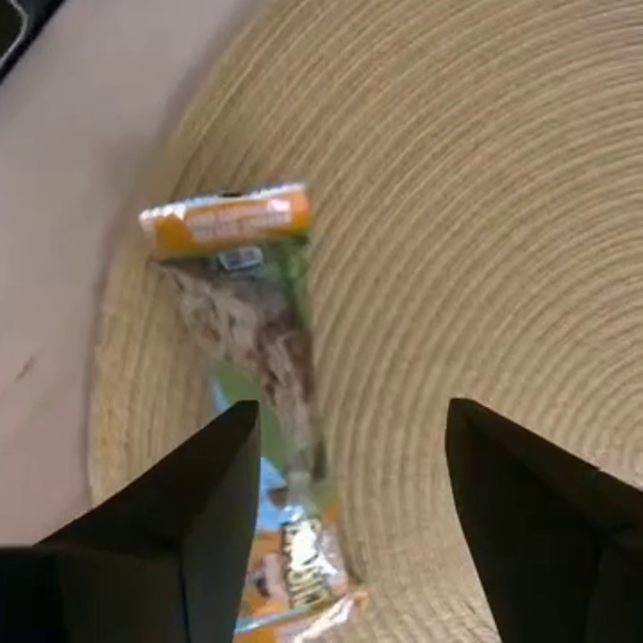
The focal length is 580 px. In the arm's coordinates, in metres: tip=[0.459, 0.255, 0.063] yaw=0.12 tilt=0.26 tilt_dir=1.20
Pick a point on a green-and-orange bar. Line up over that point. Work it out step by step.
Green-and-orange bar: at (259, 367)
Where the gripper would land: (311, 369)
Error right in the image: about -0.014 m
Error up in the image: about 0.002 m
Image right, in the arm's axes = (cos(yaw), sin(yaw)) = (cos(0.12), sin(0.12)) = (0.993, 0.120)
Image up, in the arm's axes = (-sin(yaw), cos(yaw)) = (-0.120, 0.993)
Move = error right * image right + error up * image up = -0.014 * (0.993, 0.120) + 0.002 * (-0.120, 0.993) = (-0.014, 0.000) m
Target = tip + move = (0.459, 0.255) + (-0.014, 0.000) = (0.445, 0.255) m
Length of the move = sqrt((-0.014)^2 + 0.000^2) = 0.014 m
Already lined up (within 0.02 m)? 0.014 < 0.02, so yes
